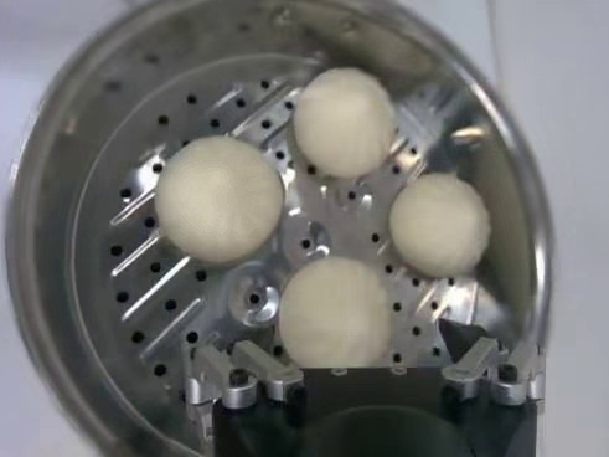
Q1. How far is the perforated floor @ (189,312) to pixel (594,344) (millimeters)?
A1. 354 mm

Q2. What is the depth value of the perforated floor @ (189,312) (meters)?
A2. 0.256 m

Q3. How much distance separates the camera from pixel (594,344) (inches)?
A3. 13.7 in

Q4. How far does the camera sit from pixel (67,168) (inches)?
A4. 9.0 in

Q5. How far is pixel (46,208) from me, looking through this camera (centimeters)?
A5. 20.6 cm

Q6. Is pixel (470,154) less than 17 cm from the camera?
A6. no

